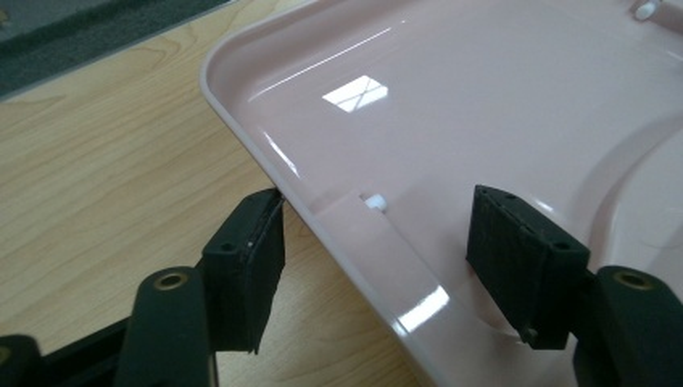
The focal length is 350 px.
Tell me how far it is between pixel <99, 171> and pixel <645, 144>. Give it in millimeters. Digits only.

279

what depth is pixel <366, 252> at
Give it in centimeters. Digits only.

9.4

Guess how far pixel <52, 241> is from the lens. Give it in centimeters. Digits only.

18.9

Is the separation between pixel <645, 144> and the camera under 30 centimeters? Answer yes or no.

yes

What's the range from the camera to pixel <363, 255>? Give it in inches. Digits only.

3.7

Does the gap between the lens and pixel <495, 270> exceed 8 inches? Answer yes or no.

no

